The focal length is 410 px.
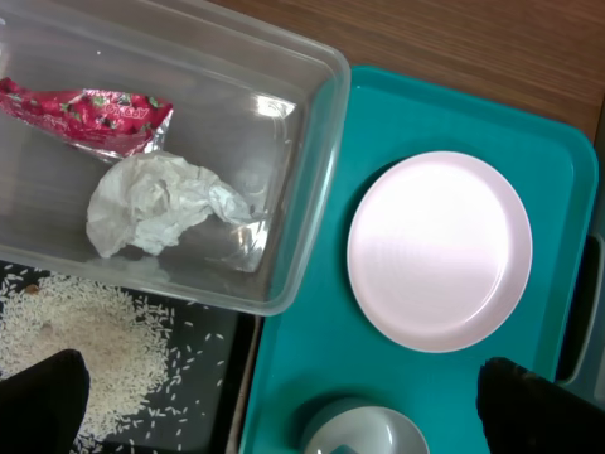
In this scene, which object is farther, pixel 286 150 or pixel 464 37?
pixel 464 37

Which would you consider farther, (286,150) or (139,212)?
(286,150)

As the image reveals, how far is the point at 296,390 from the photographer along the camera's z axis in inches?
14.97

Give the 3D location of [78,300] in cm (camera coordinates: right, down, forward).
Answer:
(-19.0, 6.3, 33.8)

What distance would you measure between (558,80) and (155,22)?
0.40 meters

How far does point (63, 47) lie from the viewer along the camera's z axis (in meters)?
0.33

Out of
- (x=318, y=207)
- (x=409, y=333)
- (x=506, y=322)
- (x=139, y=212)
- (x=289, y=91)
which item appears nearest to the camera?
(x=318, y=207)

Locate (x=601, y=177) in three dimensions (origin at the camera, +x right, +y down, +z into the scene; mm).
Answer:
(305, -51, 427)

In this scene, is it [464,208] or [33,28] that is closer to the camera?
[33,28]

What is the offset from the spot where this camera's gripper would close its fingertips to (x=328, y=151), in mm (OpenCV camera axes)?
(22, -84, 182)

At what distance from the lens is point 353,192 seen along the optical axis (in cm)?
38.8

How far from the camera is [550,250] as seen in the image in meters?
0.43

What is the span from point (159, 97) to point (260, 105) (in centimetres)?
8.8

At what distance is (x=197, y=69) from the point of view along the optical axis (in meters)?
0.35

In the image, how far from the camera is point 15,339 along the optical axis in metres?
0.33

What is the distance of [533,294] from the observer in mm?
429

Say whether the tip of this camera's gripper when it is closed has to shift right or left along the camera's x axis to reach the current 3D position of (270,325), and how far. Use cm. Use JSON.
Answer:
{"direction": "left", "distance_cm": 2.5}

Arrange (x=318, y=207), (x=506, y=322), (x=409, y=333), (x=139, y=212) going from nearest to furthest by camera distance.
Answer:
(x=318, y=207), (x=139, y=212), (x=409, y=333), (x=506, y=322)

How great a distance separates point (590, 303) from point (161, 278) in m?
0.40

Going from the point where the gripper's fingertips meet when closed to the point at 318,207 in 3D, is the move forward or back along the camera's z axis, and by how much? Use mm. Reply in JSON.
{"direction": "forward", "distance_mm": 180}

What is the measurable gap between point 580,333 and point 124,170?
1.463 feet

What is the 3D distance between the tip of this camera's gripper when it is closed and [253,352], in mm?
291

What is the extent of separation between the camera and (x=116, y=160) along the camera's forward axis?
12.76 inches

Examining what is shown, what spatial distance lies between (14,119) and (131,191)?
0.13 meters

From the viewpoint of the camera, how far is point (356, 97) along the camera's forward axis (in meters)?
0.39

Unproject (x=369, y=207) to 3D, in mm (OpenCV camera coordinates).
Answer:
(61, -18, 379)

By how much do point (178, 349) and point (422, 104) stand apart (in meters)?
0.32
